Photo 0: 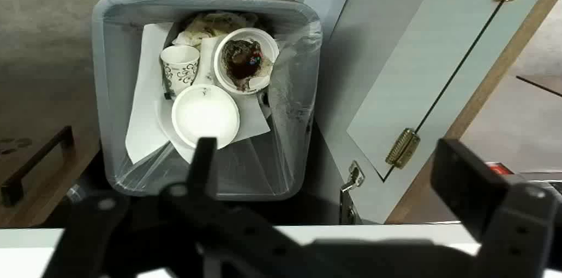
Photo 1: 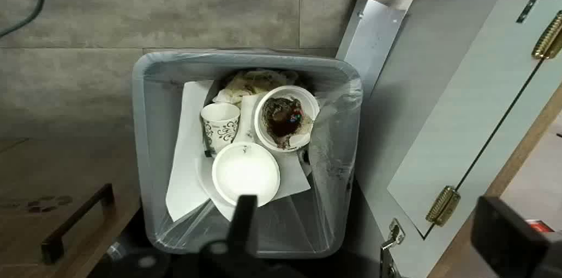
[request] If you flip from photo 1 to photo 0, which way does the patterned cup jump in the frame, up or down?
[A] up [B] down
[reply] [A]
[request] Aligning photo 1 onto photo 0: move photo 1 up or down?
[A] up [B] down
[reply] [A]
